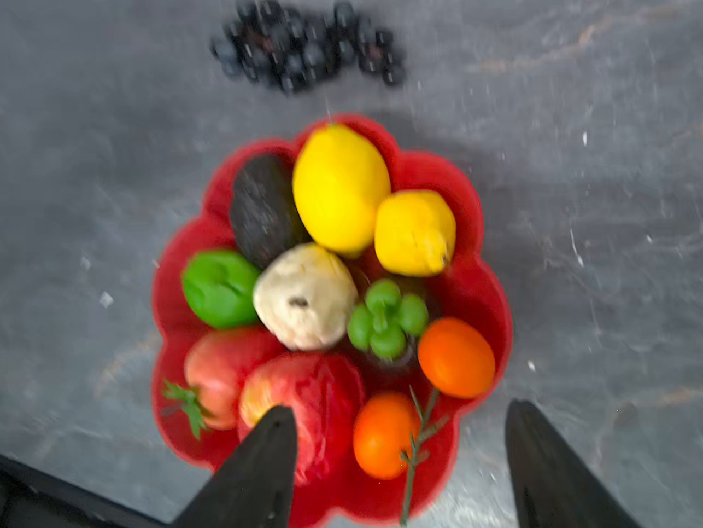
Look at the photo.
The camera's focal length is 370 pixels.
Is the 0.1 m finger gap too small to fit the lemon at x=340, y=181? no
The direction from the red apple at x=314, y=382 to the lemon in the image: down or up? up
